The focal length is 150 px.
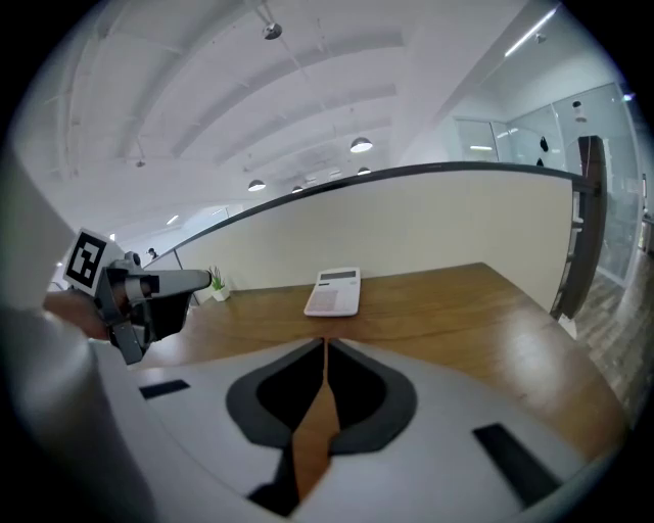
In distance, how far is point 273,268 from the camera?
0.492 metres

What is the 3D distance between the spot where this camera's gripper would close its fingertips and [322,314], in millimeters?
220

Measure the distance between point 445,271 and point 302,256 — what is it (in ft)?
1.314

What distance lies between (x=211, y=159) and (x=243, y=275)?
4866 millimetres

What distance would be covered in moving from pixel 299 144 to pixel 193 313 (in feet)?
15.933

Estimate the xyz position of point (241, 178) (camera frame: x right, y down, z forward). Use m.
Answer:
(-2.889, -2.794, 4.430)

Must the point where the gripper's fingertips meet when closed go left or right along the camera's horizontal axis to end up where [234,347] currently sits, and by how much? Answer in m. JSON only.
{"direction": "left", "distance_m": 0.188}

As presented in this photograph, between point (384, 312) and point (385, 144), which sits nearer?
point (384, 312)

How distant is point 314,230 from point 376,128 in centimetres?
508.5

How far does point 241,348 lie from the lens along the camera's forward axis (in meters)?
0.266

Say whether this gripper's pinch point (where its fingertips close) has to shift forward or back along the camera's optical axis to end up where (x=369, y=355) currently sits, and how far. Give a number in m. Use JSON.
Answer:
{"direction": "back", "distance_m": 0.032}

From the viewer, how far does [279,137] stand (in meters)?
3.342

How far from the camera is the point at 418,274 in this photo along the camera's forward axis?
37.7 cm

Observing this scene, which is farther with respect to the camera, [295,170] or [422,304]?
[295,170]

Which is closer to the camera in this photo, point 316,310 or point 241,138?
point 316,310

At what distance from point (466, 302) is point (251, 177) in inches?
233.54

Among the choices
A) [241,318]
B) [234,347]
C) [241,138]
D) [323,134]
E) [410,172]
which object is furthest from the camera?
[323,134]

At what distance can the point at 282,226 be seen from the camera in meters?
0.434

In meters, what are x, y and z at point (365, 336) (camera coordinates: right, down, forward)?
(0.064, 0.128, 0.243)

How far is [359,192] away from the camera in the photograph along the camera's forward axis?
14.05 inches

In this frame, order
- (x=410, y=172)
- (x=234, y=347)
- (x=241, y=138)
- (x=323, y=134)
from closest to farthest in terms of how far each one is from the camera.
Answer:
(x=234, y=347)
(x=410, y=172)
(x=241, y=138)
(x=323, y=134)

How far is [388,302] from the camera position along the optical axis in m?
0.308

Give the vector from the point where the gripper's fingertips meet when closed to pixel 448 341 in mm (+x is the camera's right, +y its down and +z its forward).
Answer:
(188, 68, 75)

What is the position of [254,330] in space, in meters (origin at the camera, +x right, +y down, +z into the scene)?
(-0.167, 0.159, 0.317)

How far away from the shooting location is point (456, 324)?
0.664ft

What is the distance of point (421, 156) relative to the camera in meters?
2.813

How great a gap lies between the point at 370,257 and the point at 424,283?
0.499ft
